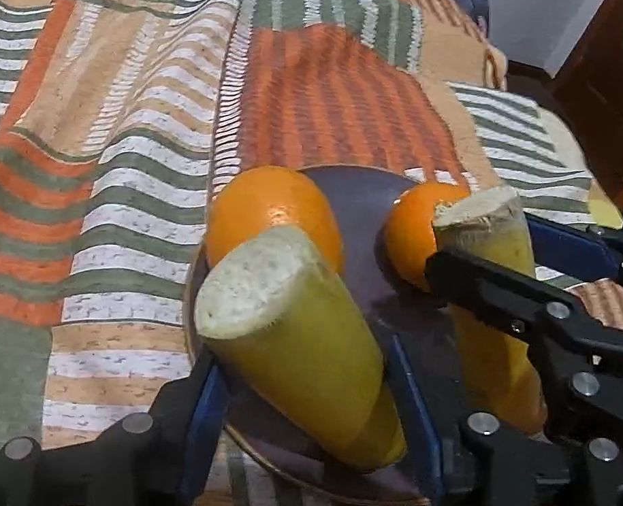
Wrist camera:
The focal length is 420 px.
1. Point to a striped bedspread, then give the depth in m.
(x=40, y=105), 0.220 m
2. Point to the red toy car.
Not in view.
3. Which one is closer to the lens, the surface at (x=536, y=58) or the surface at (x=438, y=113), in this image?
The surface at (x=438, y=113).
